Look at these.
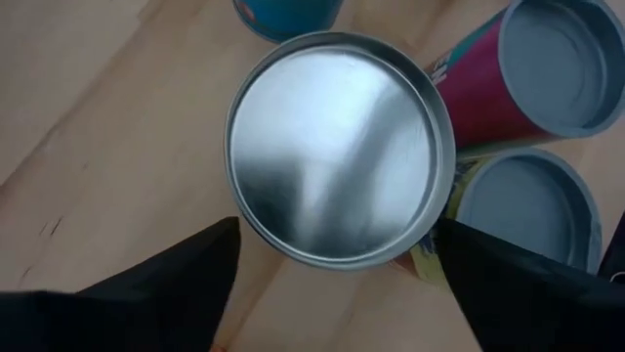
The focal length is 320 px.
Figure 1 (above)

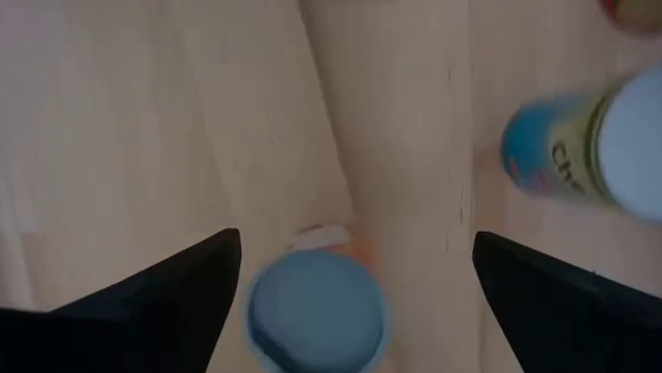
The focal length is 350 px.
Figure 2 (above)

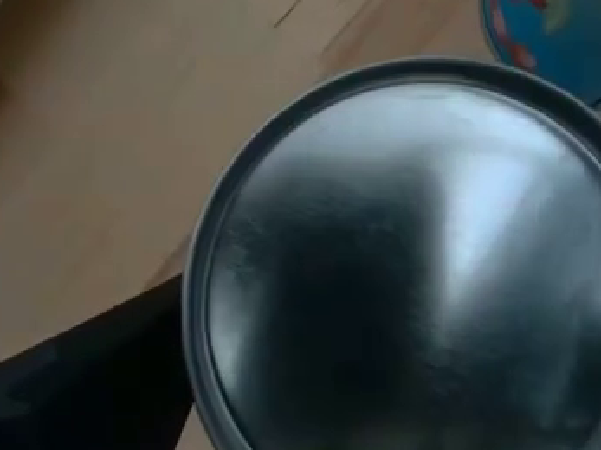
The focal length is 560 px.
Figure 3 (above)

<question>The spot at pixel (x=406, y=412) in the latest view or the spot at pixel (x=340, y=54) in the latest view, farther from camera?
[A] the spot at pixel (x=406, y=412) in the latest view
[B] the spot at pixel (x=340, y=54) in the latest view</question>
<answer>B</answer>
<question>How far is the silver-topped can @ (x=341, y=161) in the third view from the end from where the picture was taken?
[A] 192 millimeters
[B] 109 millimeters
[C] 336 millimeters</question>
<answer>B</answer>
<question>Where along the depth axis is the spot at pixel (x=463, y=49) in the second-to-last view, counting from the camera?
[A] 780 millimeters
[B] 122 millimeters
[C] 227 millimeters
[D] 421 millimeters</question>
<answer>C</answer>
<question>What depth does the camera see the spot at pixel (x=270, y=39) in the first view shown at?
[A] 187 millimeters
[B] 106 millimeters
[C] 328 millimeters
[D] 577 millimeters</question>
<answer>A</answer>
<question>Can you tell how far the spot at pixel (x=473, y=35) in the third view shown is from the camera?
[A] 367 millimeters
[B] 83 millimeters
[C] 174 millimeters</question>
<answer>C</answer>
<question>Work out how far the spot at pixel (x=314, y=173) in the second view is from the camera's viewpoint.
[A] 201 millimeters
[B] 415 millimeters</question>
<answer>A</answer>
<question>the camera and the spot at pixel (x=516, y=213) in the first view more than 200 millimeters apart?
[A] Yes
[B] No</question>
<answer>B</answer>
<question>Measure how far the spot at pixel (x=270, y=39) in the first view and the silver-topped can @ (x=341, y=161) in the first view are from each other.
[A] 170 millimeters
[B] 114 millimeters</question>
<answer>B</answer>
